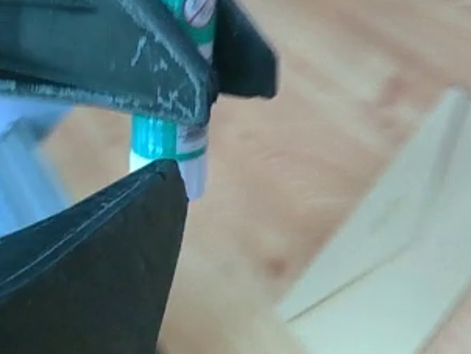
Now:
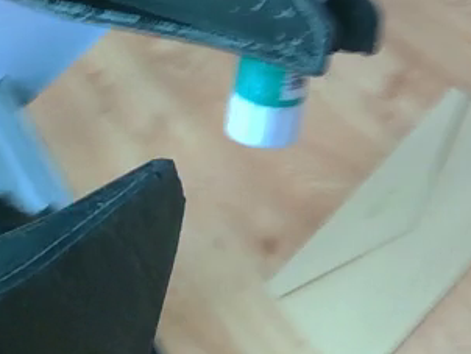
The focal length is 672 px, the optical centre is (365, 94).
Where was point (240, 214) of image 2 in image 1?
[247, 237]
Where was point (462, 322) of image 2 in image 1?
out of view
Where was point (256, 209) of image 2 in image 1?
[262, 231]
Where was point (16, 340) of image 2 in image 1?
on the gripper
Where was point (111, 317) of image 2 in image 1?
on the gripper
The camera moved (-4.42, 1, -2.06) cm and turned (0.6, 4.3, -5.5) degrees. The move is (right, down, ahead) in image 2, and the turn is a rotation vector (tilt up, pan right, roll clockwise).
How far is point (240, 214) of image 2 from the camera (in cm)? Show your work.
Match in image 1: (247, 237)
Lens distortion: small
Without the rotation = (247, 237) rotated by (-0.6, -4.3, 5.5) degrees = (180, 232)
Disparity in x = 180 - 240 = -60 px
Pixels from centre = 180 - 365 = -185 px
Depth = (focal length * move right - pixels from centre * move ahead) / disparity = (672 * (-4.42) - (-185) * (-2.06)) / (-60) = (-2970.24 - 381.1) / (-60) = -3351.34 / (-60) = 55.9 cm
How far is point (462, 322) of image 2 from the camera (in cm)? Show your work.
Match in image 1: out of view, so can't triangulate
Estimated depth ~ 45.6 cm
